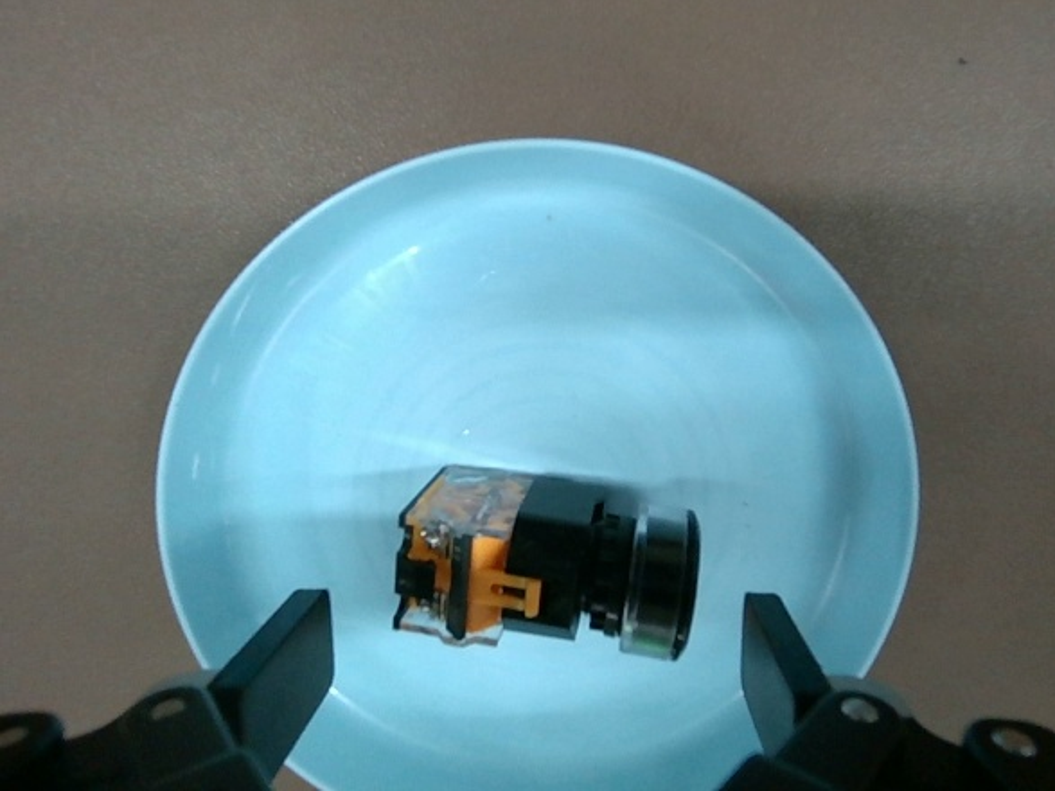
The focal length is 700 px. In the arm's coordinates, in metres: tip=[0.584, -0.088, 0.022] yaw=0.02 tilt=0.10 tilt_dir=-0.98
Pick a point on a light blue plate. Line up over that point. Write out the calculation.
Light blue plate: at (541, 288)
Where the gripper would land: (537, 630)
Error right in the picture: about 0.003 m
Error up in the picture: about 0.079 m
Picture right, in the arm's axes = (cos(yaw), sin(yaw)) = (cos(0.02), sin(0.02)) = (1.000, 0.020)
Picture up, in the arm's axes = (-sin(yaw), cos(yaw)) = (-0.020, 1.000)
Move = error right * picture right + error up * picture up = 0.003 * (1.000, 0.020) + 0.079 * (-0.020, 1.000) = (0.001, 0.079) m
Target = tip + move = (0.584, -0.088) + (0.001, 0.079) = (0.585, -0.009) m
Distance to move = sqrt(0.001^2 + 0.079^2) = 0.079 m
Lined up before the move (within 0.02 m)? 0.079 >= 0.02, so no
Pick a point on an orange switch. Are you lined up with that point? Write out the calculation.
Orange switch: at (541, 561)
Where the gripper would land: (537, 630)
Error right in the picture: about 0.001 m
Error up in the picture: about 0.021 m
Picture right, in the arm's axes = (cos(yaw), sin(yaw)) = (cos(0.02), sin(0.02)) = (1.000, 0.020)
Picture up, in the arm's axes = (-sin(yaw), cos(yaw)) = (-0.020, 1.000)
Move = error right * picture right + error up * picture up = 0.001 * (1.000, 0.020) + 0.021 * (-0.020, 1.000) = (0.001, 0.021) m
Target = tip + move = (0.584, -0.088) + (0.001, 0.021) = (0.585, -0.067) m
Distance to move = sqrt(0.001^2 + 0.021^2) = 0.021 m
Lined up (within 0.02 m)? 0.021 >= 0.02, so no
